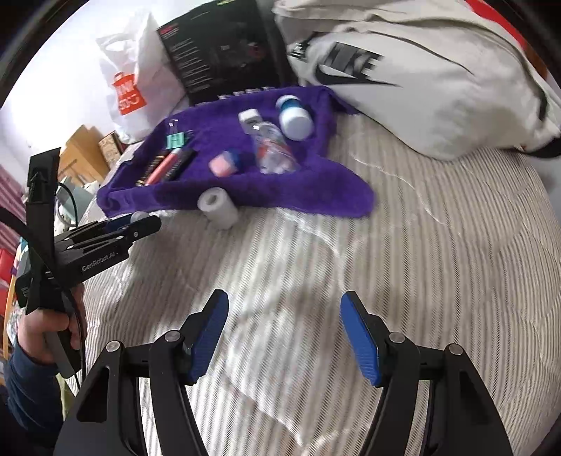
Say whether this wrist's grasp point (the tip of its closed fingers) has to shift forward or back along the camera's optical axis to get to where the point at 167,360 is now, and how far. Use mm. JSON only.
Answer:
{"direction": "back", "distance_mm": 71}

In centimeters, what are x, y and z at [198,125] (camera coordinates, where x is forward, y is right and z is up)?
(33.5, -16.0, 20.9)

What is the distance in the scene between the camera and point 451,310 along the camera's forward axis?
0.402 ft

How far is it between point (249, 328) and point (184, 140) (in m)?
0.316

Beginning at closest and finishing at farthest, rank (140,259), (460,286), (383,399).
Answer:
(383,399) < (460,286) < (140,259)

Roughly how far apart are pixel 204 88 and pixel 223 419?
1.696 feet

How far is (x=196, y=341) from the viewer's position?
0.234 feet

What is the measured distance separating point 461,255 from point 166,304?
0.274m

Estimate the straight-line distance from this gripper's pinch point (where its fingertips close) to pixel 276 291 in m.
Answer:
0.037

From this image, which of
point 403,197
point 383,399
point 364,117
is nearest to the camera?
point 383,399

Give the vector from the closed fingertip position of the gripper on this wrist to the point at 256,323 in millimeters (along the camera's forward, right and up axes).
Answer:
(25, -23, -28)

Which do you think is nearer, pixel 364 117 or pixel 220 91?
pixel 364 117

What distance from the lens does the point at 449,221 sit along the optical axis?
0.518ft

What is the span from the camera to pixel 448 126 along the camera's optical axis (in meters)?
0.147

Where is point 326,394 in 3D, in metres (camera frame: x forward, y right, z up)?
(0.117, 0.029, -0.106)

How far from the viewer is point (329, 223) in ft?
0.603

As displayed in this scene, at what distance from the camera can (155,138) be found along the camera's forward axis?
32.7cm

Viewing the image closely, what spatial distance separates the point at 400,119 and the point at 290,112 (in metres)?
0.129

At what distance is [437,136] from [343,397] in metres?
0.253

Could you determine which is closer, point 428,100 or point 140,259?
point 428,100

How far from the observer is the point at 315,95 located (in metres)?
0.256

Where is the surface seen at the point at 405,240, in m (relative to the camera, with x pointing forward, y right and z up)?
(0.160, 0.100, -0.002)

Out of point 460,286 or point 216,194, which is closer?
point 460,286

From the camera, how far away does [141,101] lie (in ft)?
0.999

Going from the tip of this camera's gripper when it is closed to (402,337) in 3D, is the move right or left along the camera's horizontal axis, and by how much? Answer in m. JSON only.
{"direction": "right", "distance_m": 0.046}

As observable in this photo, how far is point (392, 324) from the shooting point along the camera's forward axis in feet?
0.432

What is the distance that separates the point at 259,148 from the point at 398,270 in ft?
0.570
